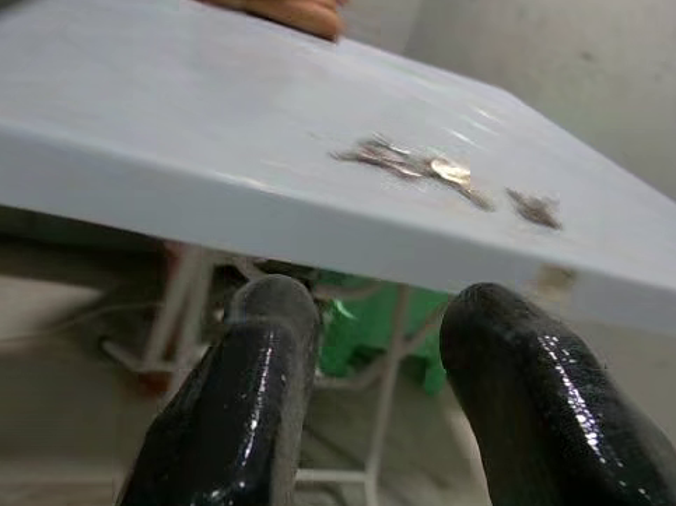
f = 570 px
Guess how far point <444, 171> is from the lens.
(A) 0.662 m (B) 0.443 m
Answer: B
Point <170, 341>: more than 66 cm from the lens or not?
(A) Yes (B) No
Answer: A
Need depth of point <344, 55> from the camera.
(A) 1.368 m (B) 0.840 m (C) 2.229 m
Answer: B
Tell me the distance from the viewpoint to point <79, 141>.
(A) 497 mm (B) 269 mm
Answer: B
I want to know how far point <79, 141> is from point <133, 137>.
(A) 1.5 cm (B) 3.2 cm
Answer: B
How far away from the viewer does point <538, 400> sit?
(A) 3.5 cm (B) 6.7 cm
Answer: B
